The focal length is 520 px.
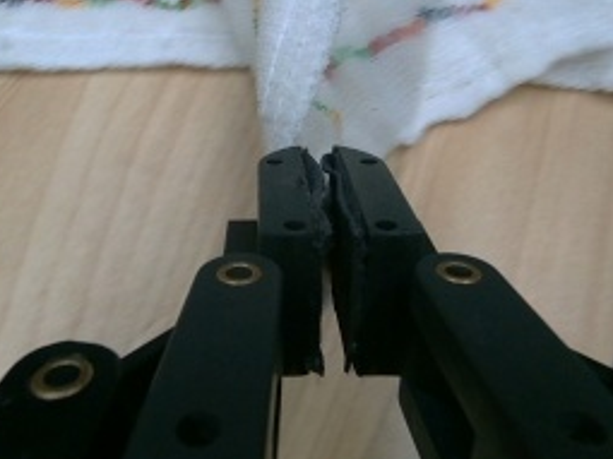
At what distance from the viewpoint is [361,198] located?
0.291 feet

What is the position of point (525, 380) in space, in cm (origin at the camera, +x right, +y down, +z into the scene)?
(2.3, 1.6, 5.8)

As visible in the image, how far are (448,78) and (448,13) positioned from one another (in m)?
0.021

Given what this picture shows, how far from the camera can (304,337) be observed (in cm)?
8.4

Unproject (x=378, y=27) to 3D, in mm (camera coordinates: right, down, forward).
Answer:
(21, -60, 153)

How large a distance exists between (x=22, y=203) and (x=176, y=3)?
0.260 feet

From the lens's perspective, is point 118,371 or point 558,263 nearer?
point 118,371

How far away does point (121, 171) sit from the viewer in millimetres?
142

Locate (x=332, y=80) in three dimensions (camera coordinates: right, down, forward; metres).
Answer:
(0.007, -0.042, 0.145)

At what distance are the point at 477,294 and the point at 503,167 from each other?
0.269 ft

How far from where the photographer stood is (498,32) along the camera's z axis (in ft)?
0.503

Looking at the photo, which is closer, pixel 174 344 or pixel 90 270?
pixel 174 344

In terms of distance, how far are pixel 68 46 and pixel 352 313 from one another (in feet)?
0.430

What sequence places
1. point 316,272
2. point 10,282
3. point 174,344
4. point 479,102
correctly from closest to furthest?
1. point 174,344
2. point 316,272
3. point 10,282
4. point 479,102

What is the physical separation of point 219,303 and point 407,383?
0.034 m

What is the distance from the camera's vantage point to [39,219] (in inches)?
5.35

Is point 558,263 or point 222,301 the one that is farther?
point 558,263

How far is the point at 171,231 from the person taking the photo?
5.31 inches

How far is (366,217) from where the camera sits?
0.084m

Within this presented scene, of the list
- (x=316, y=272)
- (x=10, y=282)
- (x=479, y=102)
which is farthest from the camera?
(x=479, y=102)

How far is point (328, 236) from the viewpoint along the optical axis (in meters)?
0.093

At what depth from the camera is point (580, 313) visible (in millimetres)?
129

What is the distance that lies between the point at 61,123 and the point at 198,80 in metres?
0.042
